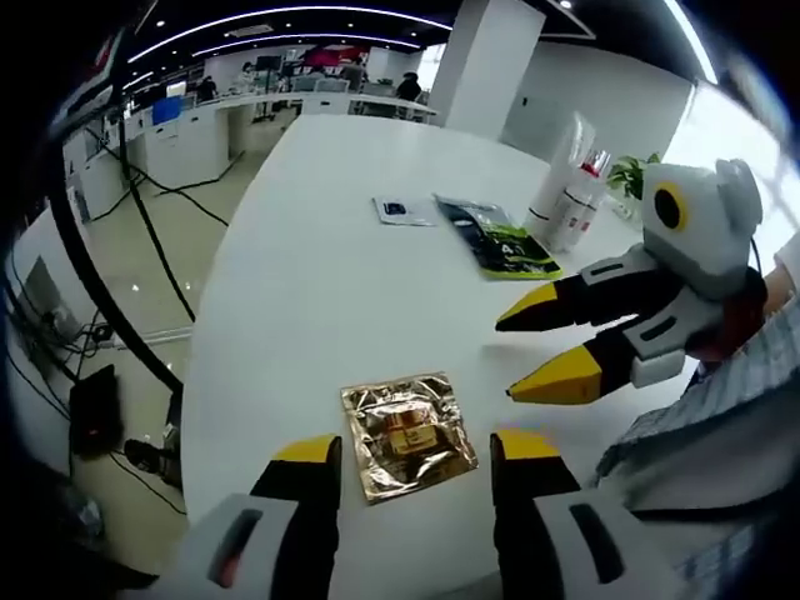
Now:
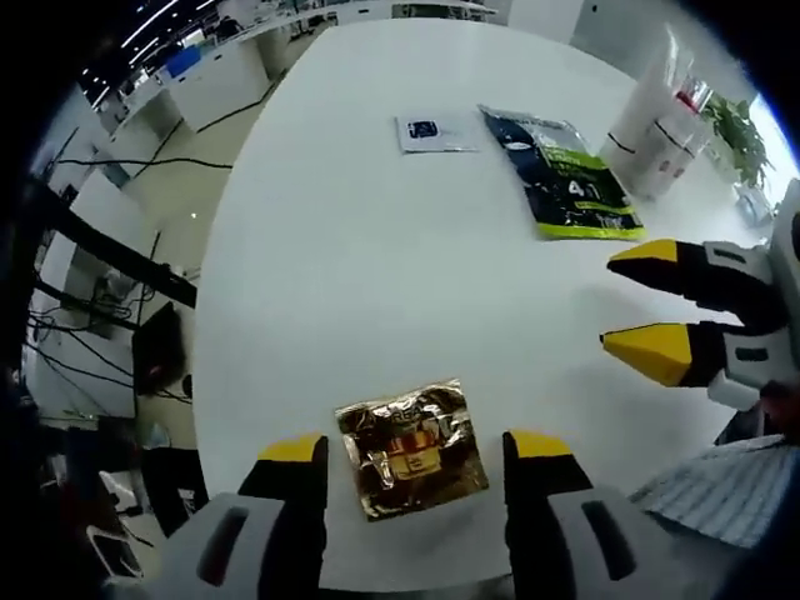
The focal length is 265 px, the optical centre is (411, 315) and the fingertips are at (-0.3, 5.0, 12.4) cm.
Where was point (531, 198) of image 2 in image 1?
[477, 257]
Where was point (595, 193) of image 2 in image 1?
[521, 251]
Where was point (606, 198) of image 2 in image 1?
[530, 253]
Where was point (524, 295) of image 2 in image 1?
[480, 317]
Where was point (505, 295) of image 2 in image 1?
[467, 316]
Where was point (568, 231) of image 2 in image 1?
[506, 275]
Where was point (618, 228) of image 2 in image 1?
[541, 272]
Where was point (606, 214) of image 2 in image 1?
[531, 264]
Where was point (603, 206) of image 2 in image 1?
[528, 259]
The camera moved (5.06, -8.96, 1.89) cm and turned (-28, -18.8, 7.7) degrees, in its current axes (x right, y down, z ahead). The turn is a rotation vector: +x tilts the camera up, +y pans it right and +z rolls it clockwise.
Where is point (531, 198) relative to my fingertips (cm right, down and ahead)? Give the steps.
Match in image 1: (477, 257)
Lens distortion: too large to triangulate
Depth ≈ 18.4 cm
Right of the camera ≈ 9.8 cm
Down from the camera ≈ -9.6 cm
Offset = (right, down, depth) − fingertips = (9.8, -9.6, 18.4) − (-0.3, 5.0, 12.4) = (10.1, -14.6, 6.0) cm
Would closing now pinch that exact spot? no
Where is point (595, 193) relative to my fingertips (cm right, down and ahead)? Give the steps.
Match in image 1: (521, 251)
Lens distortion: too large to triangulate
Depth ≈ 18.4 cm
Right of the camera ≈ 17.3 cm
Down from the camera ≈ -11.5 cm
Offset = (right, down, depth) − fingertips = (17.3, -11.5, 18.4) − (-0.3, 5.0, 12.4) = (17.6, -16.5, 6.0) cm
Would closing now pinch that exact spot? no
